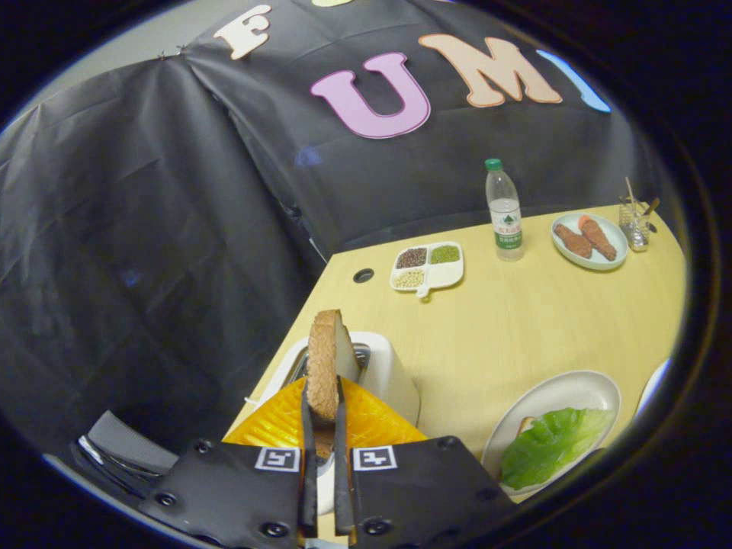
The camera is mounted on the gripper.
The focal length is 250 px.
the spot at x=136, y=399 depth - 34.9 cm
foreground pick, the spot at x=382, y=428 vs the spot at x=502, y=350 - The spot at x=382, y=428
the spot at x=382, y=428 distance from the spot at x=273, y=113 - 92.6 cm
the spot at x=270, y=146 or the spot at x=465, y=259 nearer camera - The spot at x=465, y=259
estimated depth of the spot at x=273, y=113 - 62.4 cm
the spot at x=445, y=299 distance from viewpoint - 46.7 cm
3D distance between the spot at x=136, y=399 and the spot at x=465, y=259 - 92.5 cm
